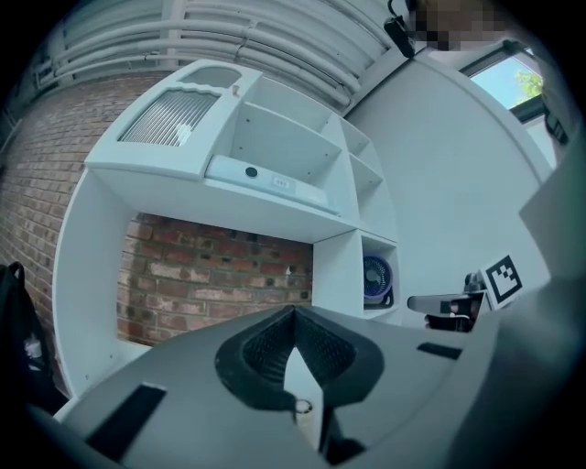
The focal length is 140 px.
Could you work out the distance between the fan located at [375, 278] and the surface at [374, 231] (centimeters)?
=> about 16.3 cm
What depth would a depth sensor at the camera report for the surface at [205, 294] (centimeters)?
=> about 43.6 cm
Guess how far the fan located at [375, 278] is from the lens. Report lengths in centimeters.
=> about 42.4 cm
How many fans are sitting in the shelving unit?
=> There is one fan in the shelving unit.
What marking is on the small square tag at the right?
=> A black and white blocky marker pattern
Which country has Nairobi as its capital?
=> Kenya
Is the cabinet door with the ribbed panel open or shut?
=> The cabinet door is shut.
